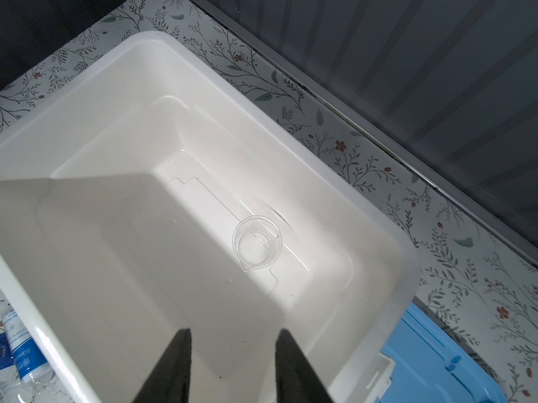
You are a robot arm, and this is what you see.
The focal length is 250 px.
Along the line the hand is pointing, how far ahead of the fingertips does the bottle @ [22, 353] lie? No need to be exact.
The bottle @ [22, 353] lies ahead of the gripper tips, along the gripper axis, by 5 inches.

